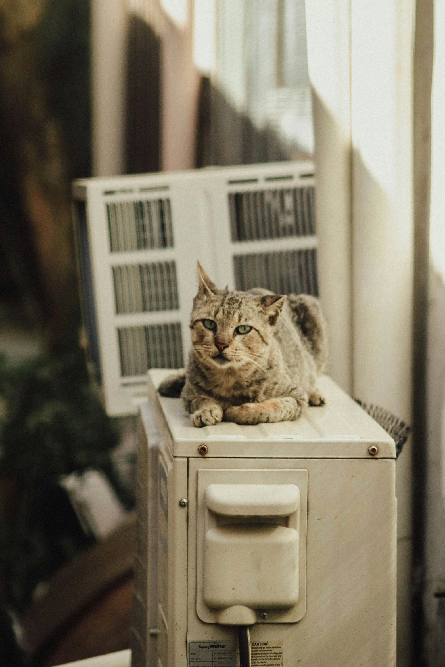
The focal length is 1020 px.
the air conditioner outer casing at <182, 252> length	0.54 metres.
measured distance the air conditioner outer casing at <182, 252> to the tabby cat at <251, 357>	0.49 metres.
